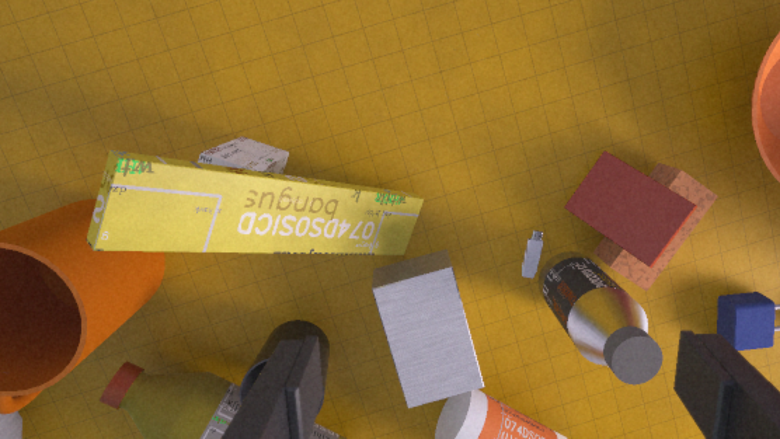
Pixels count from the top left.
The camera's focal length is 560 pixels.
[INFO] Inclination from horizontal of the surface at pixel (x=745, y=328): 0 degrees
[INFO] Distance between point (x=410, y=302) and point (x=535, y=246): 4.2 inches
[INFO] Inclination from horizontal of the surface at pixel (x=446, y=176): 0 degrees
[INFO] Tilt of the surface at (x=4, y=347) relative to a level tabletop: 90 degrees
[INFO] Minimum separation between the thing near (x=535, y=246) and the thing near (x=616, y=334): 0.2 inches
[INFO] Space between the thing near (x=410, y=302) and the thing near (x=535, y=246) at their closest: 2.0 inches
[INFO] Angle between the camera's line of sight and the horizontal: 76 degrees
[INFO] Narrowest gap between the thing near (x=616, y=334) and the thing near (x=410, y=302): 2.5 inches
